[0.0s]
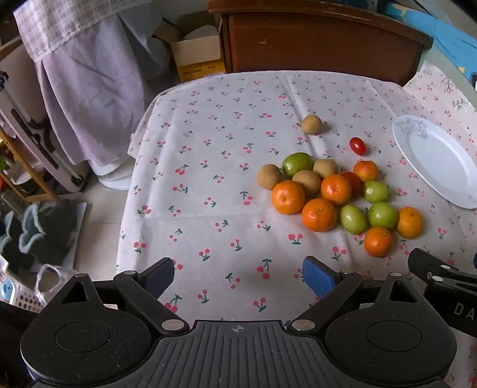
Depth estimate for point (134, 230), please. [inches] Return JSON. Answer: {"result_in": 8.4}
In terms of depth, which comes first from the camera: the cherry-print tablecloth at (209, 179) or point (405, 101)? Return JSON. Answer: {"result": "cherry-print tablecloth at (209, 179)"}
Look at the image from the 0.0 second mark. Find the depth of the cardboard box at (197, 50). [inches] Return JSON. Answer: {"result_in": 17.7}
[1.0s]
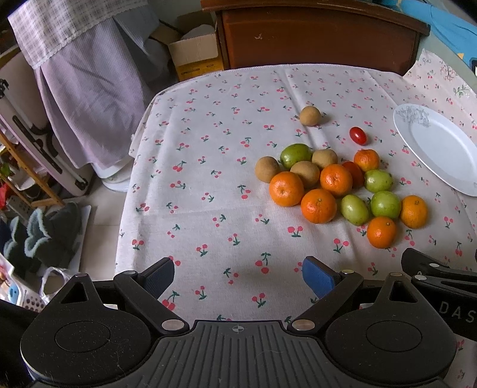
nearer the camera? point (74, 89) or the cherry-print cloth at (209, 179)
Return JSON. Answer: {"result": "cherry-print cloth at (209, 179)"}
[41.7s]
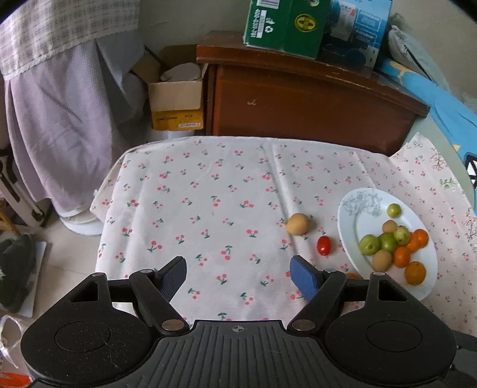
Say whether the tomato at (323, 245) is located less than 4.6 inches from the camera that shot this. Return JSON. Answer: {"result": false}
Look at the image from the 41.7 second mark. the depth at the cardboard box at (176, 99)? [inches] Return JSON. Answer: {"result_in": 17.4}
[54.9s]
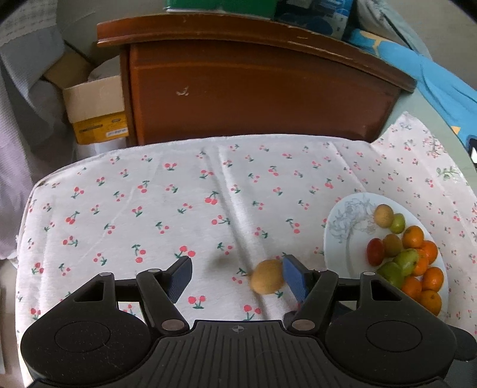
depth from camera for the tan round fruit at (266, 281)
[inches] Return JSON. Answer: {"result_in": 6.3}
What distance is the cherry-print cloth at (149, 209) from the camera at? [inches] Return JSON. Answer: {"result_in": 8.1}
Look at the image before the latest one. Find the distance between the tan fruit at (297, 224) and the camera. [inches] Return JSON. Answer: {"result_in": 10.2}
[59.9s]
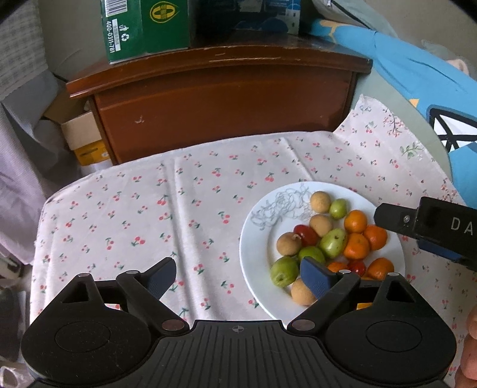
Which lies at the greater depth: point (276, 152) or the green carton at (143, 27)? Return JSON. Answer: {"result": "point (276, 152)"}
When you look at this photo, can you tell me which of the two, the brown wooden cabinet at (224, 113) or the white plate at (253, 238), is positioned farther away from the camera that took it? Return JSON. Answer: {"result": "brown wooden cabinet"}
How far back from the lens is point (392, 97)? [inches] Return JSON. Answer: {"result_in": 10.5}
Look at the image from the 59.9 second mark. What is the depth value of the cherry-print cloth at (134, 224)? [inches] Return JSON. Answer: {"result_in": 10.3}
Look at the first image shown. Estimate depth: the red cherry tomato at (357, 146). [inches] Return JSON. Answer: {"result_in": 9.9}
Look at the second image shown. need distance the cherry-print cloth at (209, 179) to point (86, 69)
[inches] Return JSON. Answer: {"result_in": 17.5}
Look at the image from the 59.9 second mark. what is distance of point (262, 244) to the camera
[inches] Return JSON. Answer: {"result_in": 9.3}
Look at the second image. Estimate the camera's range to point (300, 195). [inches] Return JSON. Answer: {"result_in": 7.7}
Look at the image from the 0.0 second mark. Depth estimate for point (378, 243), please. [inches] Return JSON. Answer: {"result_in": 6.7}
